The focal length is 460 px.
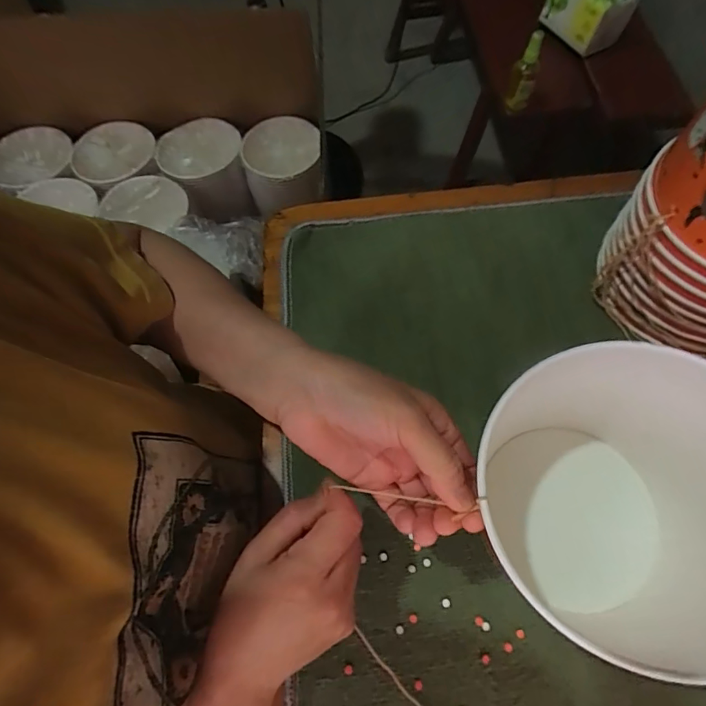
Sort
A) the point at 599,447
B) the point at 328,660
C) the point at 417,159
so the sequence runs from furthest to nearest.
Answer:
the point at 417,159
the point at 599,447
the point at 328,660

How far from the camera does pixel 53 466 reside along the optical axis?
210mm

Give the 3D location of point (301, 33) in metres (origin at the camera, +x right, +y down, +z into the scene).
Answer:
(-0.084, -0.521, 0.755)

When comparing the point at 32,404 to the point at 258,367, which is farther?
the point at 258,367

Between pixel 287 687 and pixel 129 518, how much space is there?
18.2 cm

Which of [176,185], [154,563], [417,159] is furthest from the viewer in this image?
[417,159]

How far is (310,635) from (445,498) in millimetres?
111

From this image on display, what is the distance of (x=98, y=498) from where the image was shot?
223 millimetres

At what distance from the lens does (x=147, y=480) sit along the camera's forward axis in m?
0.248

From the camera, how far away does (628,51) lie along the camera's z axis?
2.745 ft

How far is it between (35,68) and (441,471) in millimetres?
1019

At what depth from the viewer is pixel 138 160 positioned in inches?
36.54

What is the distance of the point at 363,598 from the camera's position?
1.113 ft

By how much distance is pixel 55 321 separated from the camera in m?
0.247

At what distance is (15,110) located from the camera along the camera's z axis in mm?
899

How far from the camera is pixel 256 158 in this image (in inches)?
37.83

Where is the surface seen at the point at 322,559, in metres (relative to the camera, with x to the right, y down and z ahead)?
(-0.017, 0.115, 0.257)

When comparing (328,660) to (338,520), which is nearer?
(338,520)

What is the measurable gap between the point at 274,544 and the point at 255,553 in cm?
1.3

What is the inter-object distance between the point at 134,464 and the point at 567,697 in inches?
12.35

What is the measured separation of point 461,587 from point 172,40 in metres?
0.976

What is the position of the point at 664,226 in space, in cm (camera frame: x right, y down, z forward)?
(22.7, -9.2, 33.7)

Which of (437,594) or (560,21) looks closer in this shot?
(437,594)
